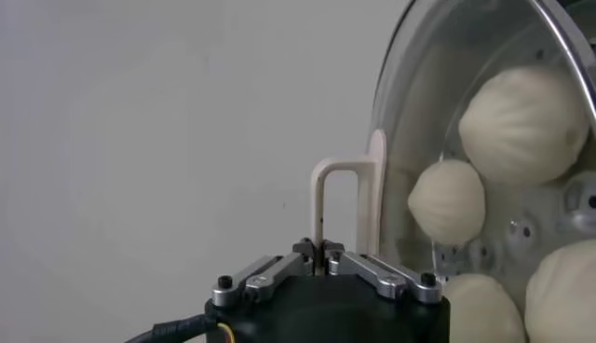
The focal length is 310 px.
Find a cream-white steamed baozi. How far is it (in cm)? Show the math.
Location: (524, 124)
Endpoints: (508, 69), (538, 183)
Size in pixels = sqrt((538 - 508)^2 + (183 - 69)^2) = 118 px
Real size: about 7.3 cm
Distance from the camera = focal length * real size / size in pixels = 310 * 7.3 / 118 = 19.2 cm
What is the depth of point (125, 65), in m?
0.484
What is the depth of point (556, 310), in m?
0.136
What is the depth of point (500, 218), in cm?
23.3
